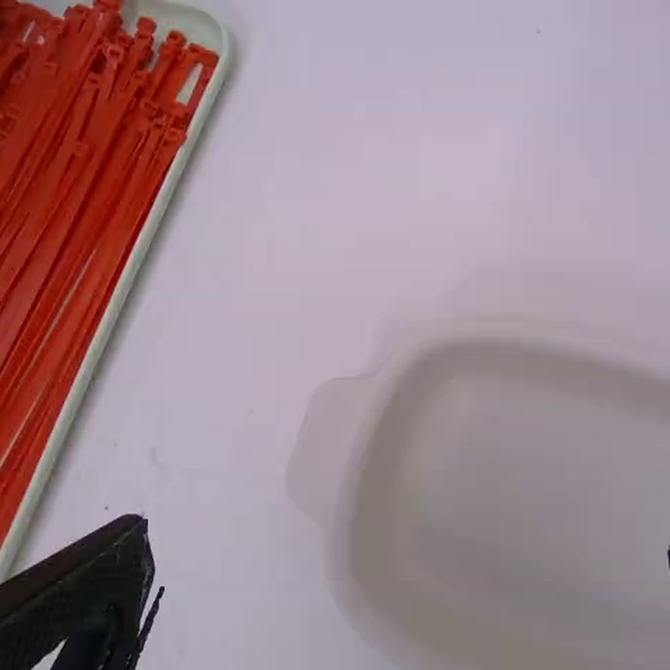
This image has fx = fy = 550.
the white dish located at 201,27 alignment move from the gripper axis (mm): 129 left; 101 up
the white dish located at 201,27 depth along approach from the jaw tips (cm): 30.6
